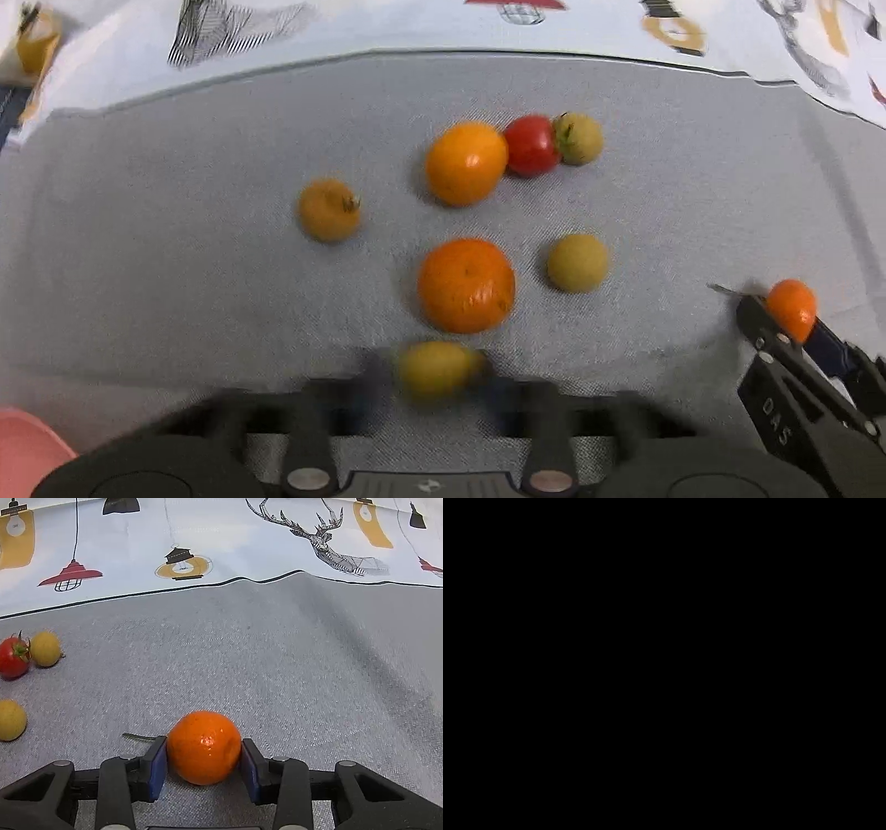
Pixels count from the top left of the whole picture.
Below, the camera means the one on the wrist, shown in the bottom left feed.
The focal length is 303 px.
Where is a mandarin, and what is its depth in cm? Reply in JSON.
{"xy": [204, 747], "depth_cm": 12.2}
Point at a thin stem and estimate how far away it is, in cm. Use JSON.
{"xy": [138, 737], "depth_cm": 16.7}
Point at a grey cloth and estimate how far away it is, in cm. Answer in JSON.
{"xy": [329, 667], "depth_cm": 21.5}
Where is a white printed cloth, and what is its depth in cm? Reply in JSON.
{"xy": [168, 525], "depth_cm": 39.6}
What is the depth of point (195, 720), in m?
0.132
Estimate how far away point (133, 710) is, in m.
0.183
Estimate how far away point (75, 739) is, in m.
0.164
